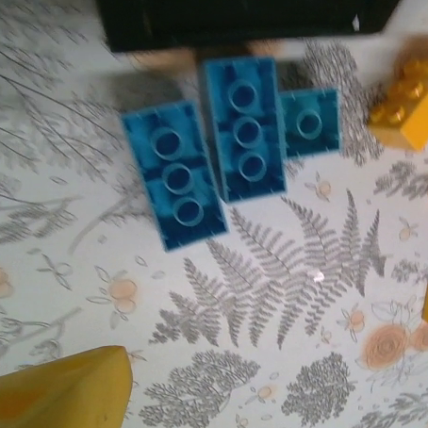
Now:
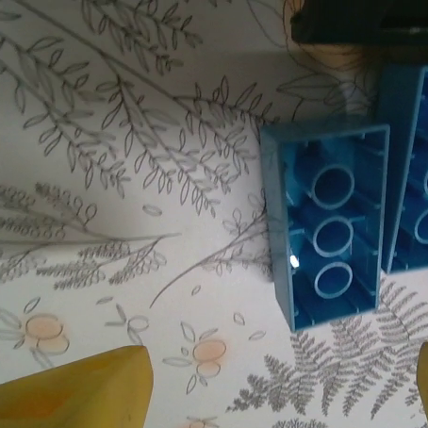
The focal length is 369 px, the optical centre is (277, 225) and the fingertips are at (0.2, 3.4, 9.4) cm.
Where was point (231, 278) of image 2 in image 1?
[128, 228]
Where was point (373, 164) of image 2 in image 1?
[194, 128]
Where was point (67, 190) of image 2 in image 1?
out of view
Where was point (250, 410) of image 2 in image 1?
[169, 343]
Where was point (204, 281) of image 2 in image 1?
[108, 232]
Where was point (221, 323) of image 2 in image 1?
[127, 266]
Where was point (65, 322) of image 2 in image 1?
[7, 271]
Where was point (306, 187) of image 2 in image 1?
[150, 146]
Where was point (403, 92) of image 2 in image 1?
[203, 80]
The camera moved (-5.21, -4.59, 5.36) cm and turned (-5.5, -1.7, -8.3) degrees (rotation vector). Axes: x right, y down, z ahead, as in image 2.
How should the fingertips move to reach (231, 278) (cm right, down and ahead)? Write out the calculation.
In image 1: (128, 228)
Lens distortion: small
Without the rotation = (128, 228) rotated by (5.5, 1.7, 8.3) degrees = (143, 172)
Shift in y = 172 - 278 = -106 px
Pixels from centre = 172 - 225 = -53 px
Depth = (focal length · move down - pixels from centre · move ahead) / shift = (369 · (-4.59) - (-53) · 5.36) / (-106) = (-1693.71 - (-284.08)) / (-106) = -1409.63 / (-106) = 13.3 cm
Right of the camera = (x - centre x) · depth / focal length = (231 - 277) · 13.3 / 369 = -1.7 cm
Down from the camera = (y - centre y) · depth / focal length = (278 - 225) · 13.3 / 369 = 1.9 cm
From the fingertips = (right, down, depth) - fingertips = (-1.7, 1.9, 13.3) - (0.2, 3.4, 9.4) = (-1.9, -1.5, 3.9) cm
Between the fingers? no
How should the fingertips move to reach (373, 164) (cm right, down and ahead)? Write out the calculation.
In image 1: (194, 128)
Lens distortion: small
Without the rotation = (194, 128) rotated by (5.5, 1.7, 8.3) degrees = (221, 79)
Shift in x = 221 - 373 = -152 px
Pixels from centre = 221 - 277 = -56 px
Depth = (focal length · move right - pixels from centre · move ahead) / shift = (369 · (-5.21) - (-56) · 5.36) / (-152) = (-1922.49 - (-300.16)) / (-152) = -1622.33 / (-152) = 10.7 cm
Right of the camera = (x - centre x) · depth / focal length = (373 - 277) · 10.7 / 369 = 2.8 cm
Down from the camera = (y - centre y) · depth / focal length = (164 - 225) · 10.7 / 369 = -1.8 cm
From the fingertips = (right, down, depth) - fingertips = (2.8, -1.8, 10.7) - (0.2, 3.4, 9.4) = (2.6, -5.2, 1.3) cm
Between the fingers? no
